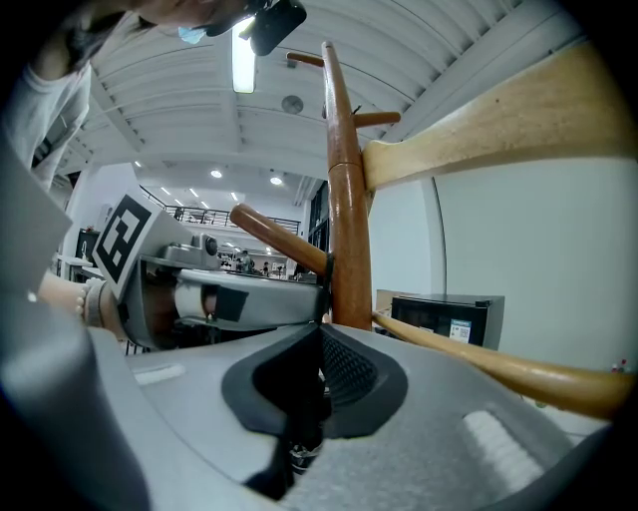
Input: How far off is point (304,132) from whoever took this picture in millimetres?
Output: 1602 millimeters
Input: How far off is point (398,318) from whoever took this picture in millimetres?
Output: 549 millimeters
Input: How far off is point (416,204) from whoever took this picture in millimetres?
Output: 1232 millimeters
